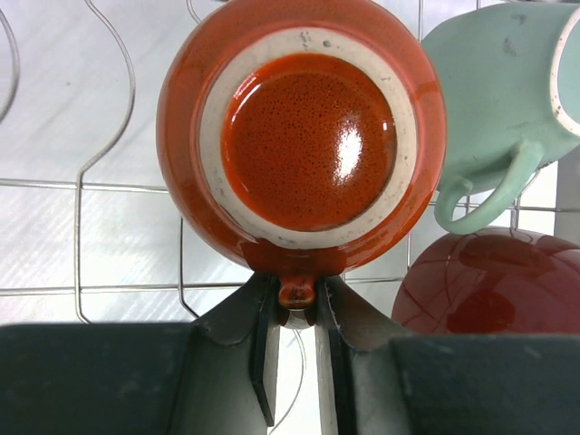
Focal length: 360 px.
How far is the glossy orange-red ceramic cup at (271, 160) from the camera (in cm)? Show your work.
Actual span ≈ 8.3 cm
Opposite edges: (198, 234), (405, 27)
Span in the image = √((405 − 198)² + (234 − 27)²) = 293 px
Depth = focal length × actual span ÷ span in the image = 360 × 8.3 ÷ 293 = 10.2 cm
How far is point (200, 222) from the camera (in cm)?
10.3
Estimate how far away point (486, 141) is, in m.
0.14
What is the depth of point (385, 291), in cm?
22.3
